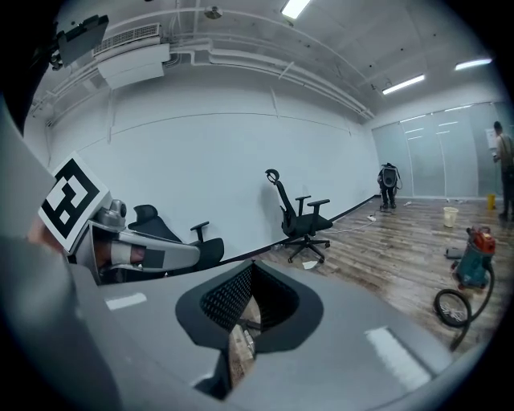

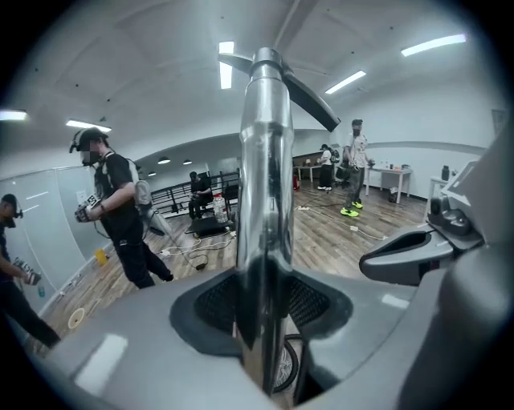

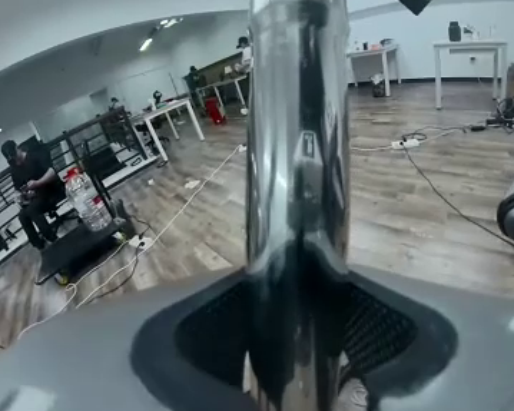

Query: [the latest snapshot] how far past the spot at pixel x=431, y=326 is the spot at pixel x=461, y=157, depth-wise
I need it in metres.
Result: Roughly 1.05 meters farther from the camera.
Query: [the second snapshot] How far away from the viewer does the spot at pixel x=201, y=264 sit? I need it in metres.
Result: The camera is 1.34 meters from the spot at pixel x=201, y=264.
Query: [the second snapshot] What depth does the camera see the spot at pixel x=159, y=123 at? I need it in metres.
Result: It's 2.53 meters away.
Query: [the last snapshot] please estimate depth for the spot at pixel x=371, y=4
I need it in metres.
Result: Its depth is about 2.28 meters.
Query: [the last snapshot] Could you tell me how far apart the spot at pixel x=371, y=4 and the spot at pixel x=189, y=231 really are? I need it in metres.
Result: That's roughly 4.23 meters.
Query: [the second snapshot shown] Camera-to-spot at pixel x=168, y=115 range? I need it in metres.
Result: The depth is 2.51 meters.
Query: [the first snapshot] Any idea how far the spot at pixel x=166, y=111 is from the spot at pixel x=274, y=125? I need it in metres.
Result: Estimated: 1.64 meters.
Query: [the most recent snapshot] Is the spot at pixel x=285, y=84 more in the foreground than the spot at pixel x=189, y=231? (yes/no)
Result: Yes
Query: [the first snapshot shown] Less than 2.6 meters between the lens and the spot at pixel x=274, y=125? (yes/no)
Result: Yes
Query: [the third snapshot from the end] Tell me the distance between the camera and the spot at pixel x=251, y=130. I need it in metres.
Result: The camera is 1.67 meters from the spot at pixel x=251, y=130.
